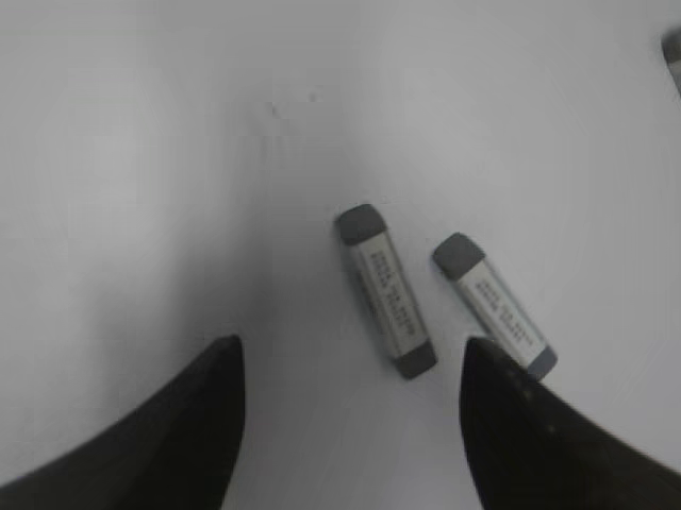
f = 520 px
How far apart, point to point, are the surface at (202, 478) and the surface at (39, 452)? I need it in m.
about 0.112 metres

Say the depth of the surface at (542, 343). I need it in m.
about 0.202 metres

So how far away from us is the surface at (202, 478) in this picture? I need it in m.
about 0.091 metres

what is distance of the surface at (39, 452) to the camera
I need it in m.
about 0.171 metres

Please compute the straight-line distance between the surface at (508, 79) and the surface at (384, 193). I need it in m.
about 0.069 metres

